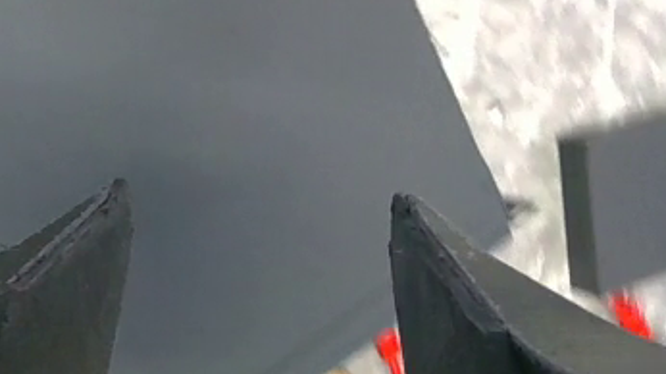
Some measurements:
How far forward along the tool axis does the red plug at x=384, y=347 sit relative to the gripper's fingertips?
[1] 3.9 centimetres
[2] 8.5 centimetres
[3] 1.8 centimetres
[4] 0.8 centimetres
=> [2] 8.5 centimetres
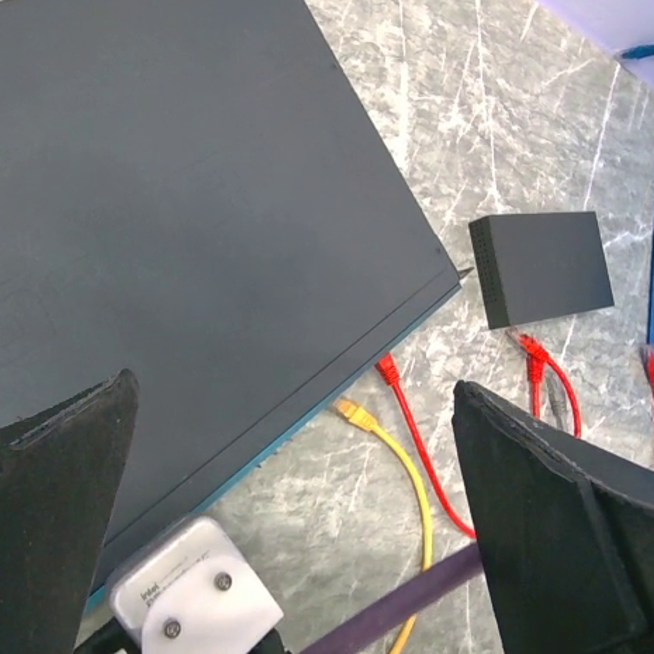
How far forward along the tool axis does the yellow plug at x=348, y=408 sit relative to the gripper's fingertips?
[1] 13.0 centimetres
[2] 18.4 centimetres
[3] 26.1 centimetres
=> [1] 13.0 centimetres
